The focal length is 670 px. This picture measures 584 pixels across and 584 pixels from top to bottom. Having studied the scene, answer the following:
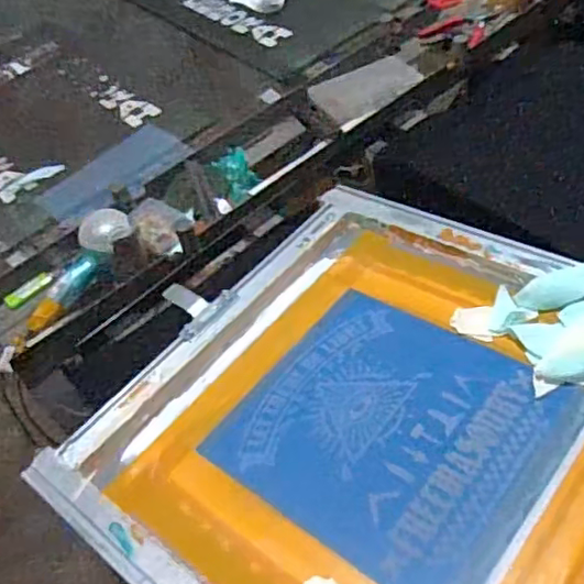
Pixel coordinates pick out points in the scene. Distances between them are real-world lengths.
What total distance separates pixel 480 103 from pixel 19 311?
2.546 ft

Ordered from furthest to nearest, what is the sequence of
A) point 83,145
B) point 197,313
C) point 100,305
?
point 83,145 → point 100,305 → point 197,313

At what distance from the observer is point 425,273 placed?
0.80 meters

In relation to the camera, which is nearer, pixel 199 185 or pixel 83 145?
pixel 199 185

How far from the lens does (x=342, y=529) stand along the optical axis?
600mm

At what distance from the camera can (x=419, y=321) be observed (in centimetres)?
75.2

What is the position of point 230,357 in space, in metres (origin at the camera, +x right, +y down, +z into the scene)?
(-0.072, 0.078, 0.792)

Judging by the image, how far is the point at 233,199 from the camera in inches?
39.50

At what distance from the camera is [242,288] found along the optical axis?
83.8cm

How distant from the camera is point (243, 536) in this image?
624 mm

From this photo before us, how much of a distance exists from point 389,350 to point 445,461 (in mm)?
151

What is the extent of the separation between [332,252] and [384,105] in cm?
33.0

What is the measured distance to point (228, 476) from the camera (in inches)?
26.67

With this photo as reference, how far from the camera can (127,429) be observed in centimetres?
74.2

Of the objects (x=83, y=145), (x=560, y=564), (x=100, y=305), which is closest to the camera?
(x=560, y=564)

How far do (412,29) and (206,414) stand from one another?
811 mm

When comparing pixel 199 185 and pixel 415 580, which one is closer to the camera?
pixel 415 580

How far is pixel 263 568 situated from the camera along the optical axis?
0.60 meters

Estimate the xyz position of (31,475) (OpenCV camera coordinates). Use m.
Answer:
(-0.269, 0.191, 0.705)

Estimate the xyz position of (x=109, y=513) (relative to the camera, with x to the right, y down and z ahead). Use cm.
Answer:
(-17.8, 21.7, 66.0)

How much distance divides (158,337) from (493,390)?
459mm

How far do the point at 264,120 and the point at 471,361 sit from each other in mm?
597

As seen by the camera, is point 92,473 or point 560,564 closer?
point 560,564
